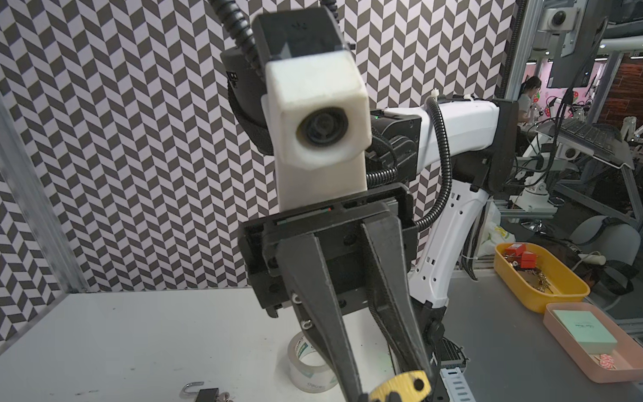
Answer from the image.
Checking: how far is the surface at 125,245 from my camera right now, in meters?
Somewhere near 0.780 meters.
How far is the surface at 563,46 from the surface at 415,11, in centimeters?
My estimate is 32.7 centimeters.
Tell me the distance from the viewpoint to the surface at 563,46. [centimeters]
The surface at 563,46 sits about 59.1 centimeters away.
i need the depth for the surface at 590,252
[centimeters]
I'd say 90.4 centimeters.
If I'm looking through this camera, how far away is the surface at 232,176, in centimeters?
I'd estimate 73.1 centimeters.
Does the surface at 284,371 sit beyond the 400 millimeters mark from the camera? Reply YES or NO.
YES
